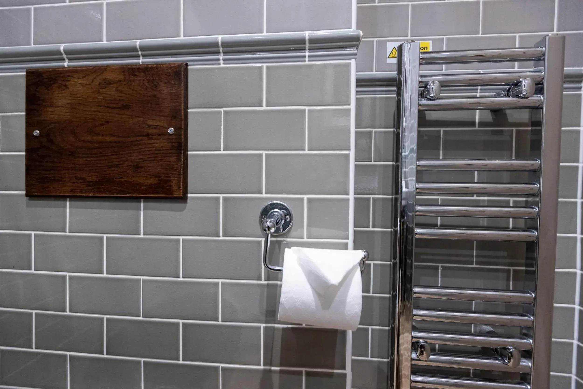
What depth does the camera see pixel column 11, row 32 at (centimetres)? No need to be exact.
Roughly 77 cm.
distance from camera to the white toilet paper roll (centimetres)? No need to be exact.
Roughly 63 cm.
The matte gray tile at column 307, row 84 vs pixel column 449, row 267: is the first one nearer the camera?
Yes.
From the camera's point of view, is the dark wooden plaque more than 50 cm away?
Yes.
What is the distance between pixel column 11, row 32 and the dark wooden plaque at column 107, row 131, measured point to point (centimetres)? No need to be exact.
Roughly 28 cm.
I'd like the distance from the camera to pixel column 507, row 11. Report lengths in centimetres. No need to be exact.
Roughly 80 cm.
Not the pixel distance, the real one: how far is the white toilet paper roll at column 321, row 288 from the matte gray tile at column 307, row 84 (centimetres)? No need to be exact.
Roughly 34 cm.
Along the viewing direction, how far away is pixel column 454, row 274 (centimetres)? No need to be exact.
Roughly 82 cm.
